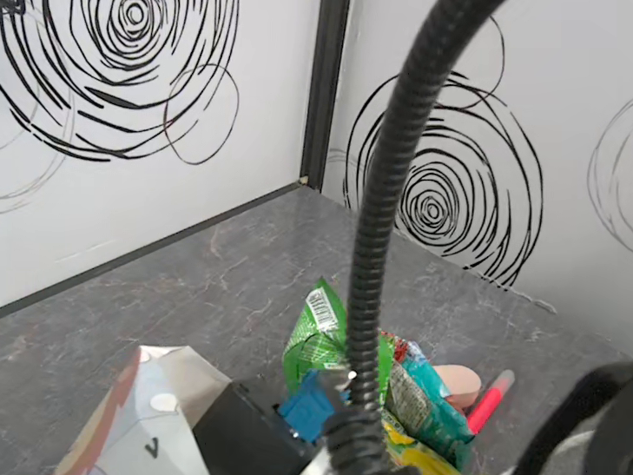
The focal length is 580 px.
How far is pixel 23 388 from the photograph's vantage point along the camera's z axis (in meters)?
0.508

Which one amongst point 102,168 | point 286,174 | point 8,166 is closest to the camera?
point 8,166

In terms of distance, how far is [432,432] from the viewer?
17.17 inches

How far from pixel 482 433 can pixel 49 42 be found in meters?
0.548

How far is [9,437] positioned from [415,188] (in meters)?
0.619

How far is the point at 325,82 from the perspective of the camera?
0.910m

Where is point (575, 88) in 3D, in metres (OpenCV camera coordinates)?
(0.285, -0.147, 0.711)

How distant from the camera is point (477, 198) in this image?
820 millimetres

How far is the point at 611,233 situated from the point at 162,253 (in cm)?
53.5

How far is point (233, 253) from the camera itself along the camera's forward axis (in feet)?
2.432

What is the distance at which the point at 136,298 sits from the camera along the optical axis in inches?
25.20

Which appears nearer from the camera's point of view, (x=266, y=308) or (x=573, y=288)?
(x=266, y=308)

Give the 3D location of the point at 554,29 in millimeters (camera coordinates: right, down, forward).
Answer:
(258, -204, 711)

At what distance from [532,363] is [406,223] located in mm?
318

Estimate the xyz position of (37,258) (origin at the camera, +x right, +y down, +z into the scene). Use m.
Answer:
(-0.318, 0.024, 0.650)

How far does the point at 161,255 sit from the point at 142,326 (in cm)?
13.2

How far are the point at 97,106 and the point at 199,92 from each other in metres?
0.142

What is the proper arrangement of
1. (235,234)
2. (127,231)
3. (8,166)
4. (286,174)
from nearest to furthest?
1. (8,166)
2. (127,231)
3. (235,234)
4. (286,174)

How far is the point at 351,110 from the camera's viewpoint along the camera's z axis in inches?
36.19

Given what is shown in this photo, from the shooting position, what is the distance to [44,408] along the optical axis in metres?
0.493

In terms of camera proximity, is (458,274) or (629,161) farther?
(458,274)

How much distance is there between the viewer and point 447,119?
32.29 inches

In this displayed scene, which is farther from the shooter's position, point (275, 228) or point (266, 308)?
point (275, 228)
